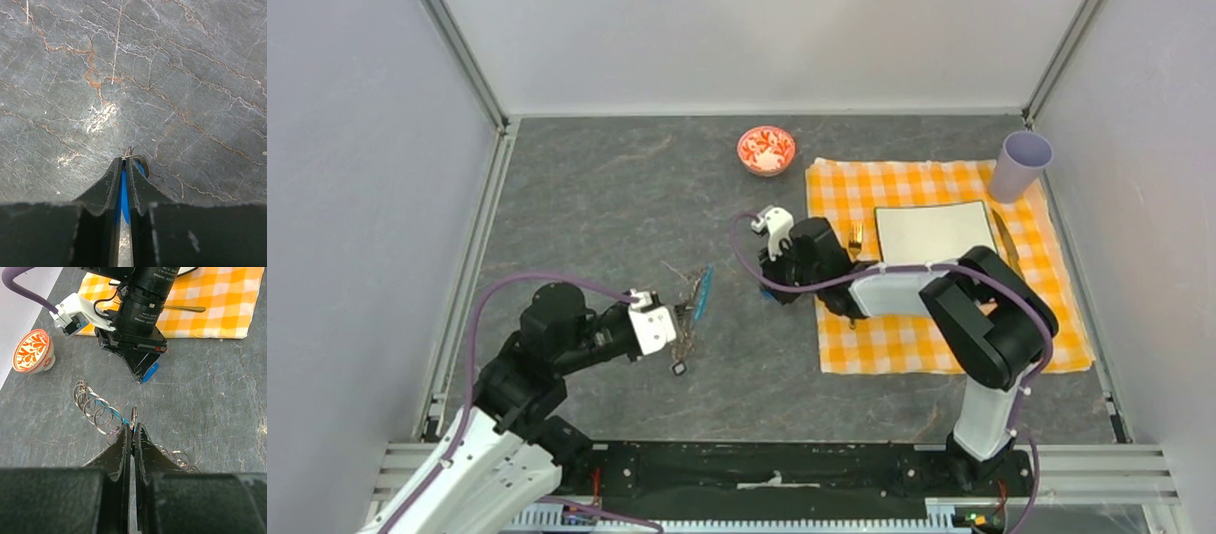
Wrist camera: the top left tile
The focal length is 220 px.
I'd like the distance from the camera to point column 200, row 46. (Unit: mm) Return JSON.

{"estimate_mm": 154}

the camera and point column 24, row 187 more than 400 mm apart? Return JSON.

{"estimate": false}

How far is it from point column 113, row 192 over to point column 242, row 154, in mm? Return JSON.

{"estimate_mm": 100}

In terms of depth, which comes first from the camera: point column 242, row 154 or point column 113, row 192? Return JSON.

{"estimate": "point column 113, row 192"}

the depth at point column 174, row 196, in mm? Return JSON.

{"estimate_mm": 151}

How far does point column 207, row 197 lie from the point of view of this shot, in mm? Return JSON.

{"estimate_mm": 149}

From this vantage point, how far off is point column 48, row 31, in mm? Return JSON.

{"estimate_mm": 170}

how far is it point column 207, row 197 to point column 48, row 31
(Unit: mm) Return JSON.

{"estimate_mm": 173}

